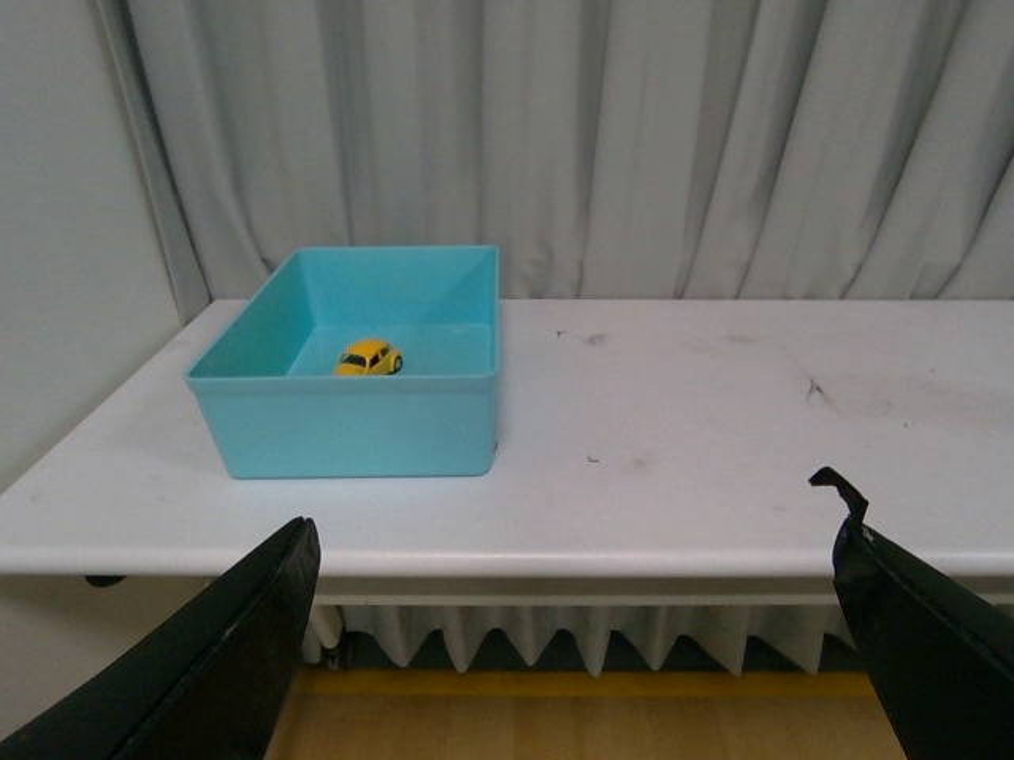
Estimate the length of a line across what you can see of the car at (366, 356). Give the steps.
Real span ≈ 6.2 cm
Opposite edges: (341, 356), (401, 356)
Apparent span = 401 - 341 = 60 px
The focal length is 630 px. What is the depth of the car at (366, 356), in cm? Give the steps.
Distance = focal length × real span / apparent span = 630 × 6.2 / 60 = 65.1 cm
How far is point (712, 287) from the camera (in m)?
0.762
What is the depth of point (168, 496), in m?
0.502
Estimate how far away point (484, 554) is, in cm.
44.9
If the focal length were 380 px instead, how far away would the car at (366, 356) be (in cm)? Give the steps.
Distance = focal length × real span / apparent span = 380 × 6.2 / 60 = 39.3 cm
